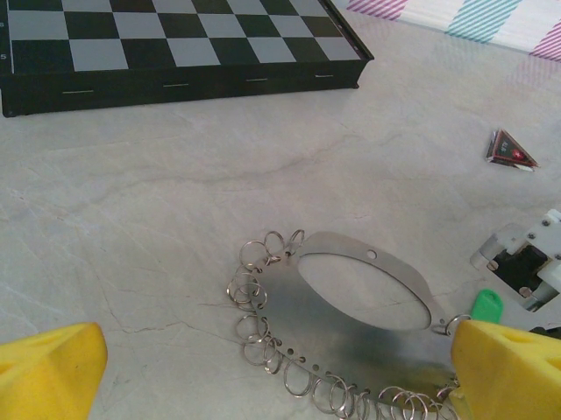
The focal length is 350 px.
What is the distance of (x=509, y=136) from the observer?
1.384 ft

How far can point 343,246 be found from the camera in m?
0.289

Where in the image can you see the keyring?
(351, 337)

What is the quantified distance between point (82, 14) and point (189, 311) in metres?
0.278

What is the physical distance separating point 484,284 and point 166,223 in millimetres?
278

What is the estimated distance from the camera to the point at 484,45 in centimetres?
56.5

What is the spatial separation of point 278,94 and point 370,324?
0.820 feet

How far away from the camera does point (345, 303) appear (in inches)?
10.36

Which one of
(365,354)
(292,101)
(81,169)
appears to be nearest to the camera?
(365,354)

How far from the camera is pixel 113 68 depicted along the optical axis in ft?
0.913

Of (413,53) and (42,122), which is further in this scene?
(413,53)

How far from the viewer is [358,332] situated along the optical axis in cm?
25.3

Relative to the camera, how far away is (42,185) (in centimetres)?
25.4

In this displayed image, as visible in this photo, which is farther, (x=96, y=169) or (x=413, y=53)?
(x=413, y=53)

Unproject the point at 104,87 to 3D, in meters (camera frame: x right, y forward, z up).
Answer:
(-0.143, 0.287, 0.104)

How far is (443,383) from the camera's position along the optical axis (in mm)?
247

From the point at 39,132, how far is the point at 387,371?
0.327 metres

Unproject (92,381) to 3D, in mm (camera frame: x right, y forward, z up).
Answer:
(-48, 89, -44)
